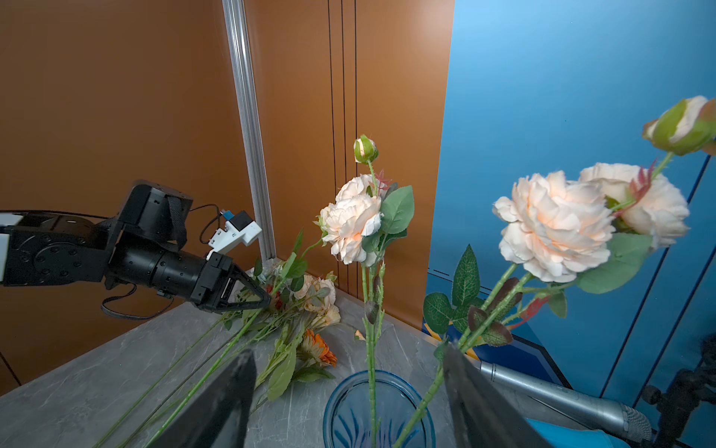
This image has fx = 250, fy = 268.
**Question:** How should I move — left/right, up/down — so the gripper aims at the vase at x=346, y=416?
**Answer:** 0.005 meters to the left; 0.193 meters down

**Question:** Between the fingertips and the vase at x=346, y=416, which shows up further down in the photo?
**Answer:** the vase at x=346, y=416

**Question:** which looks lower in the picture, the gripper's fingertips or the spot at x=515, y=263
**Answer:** the gripper's fingertips

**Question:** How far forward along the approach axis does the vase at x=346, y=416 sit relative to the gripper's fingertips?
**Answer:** 0.082 meters

